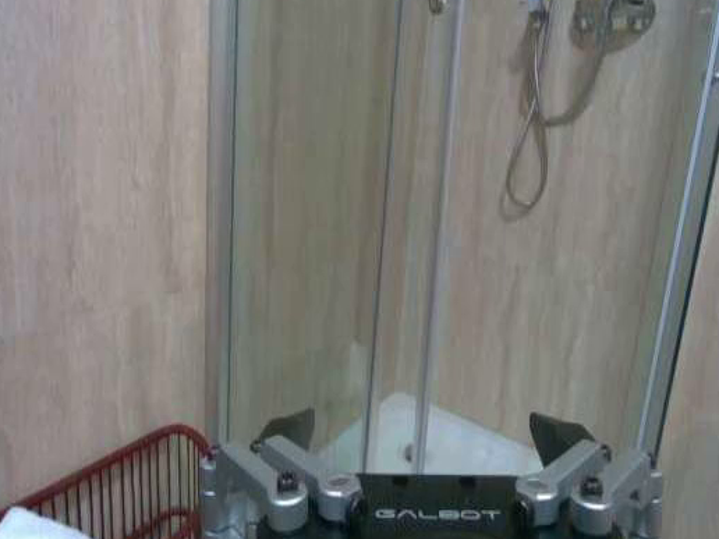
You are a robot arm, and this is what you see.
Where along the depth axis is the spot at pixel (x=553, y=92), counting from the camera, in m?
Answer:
Approximately 1.350 metres.
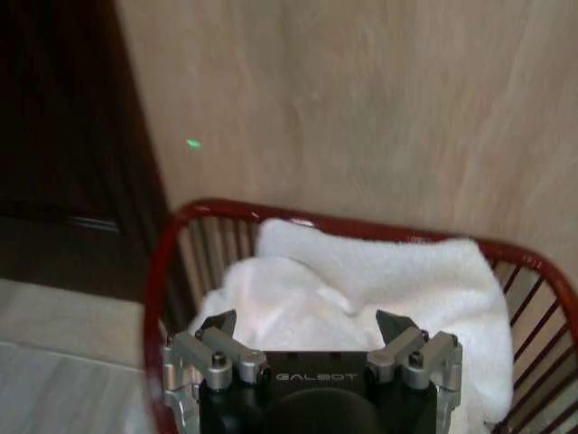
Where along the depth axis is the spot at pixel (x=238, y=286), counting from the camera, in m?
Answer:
Approximately 0.313 metres.
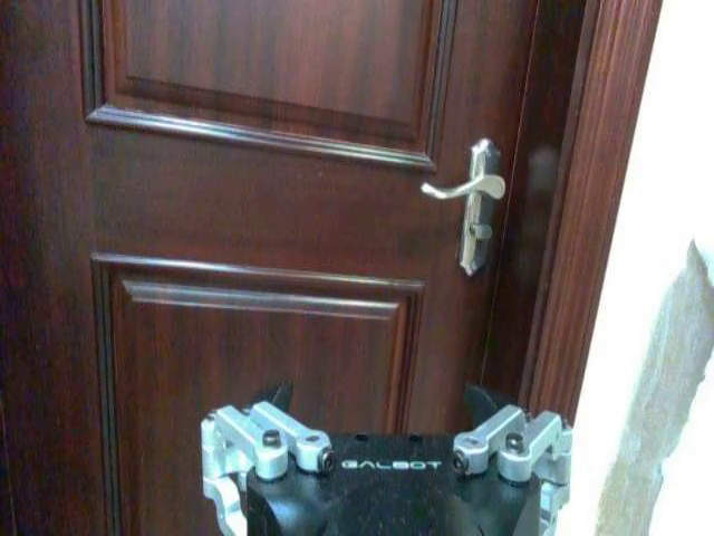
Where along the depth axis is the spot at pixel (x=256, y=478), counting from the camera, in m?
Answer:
Approximately 0.123 metres.
